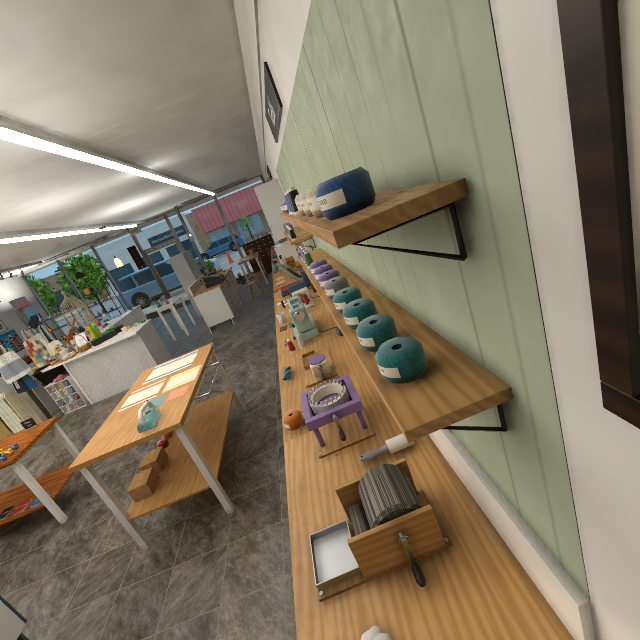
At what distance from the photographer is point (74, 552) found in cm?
289.2

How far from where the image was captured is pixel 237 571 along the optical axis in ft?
7.165

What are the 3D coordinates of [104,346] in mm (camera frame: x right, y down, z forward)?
(-3608, 444, 5858)

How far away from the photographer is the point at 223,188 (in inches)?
424.92

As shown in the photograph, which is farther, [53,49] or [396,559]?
[53,49]

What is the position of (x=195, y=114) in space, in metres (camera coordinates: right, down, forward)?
(-1.245, -2.055, 3.498)

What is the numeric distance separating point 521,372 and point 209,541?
8.777 ft

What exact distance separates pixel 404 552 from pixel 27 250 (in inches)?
378.23

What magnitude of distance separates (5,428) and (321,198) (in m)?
7.808

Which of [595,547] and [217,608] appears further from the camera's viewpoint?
[217,608]

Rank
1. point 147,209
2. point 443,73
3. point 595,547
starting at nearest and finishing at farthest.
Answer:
point 443,73 → point 595,547 → point 147,209

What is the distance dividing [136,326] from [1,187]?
11.072 ft

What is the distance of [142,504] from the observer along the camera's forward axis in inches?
103.96

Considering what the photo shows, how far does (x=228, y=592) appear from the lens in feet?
6.827

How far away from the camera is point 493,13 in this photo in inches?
13.04

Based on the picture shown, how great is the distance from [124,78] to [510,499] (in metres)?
3.040

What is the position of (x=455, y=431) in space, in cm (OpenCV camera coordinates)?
(40.9, 33.6, 105.6)

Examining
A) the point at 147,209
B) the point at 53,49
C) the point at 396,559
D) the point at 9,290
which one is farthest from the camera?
the point at 9,290

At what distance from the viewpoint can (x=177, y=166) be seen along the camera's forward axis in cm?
544.3

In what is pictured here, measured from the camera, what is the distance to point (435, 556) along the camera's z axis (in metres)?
0.961

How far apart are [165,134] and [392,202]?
160.41 inches

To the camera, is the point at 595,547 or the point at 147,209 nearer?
the point at 595,547

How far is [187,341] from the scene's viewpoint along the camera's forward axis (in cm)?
772.2
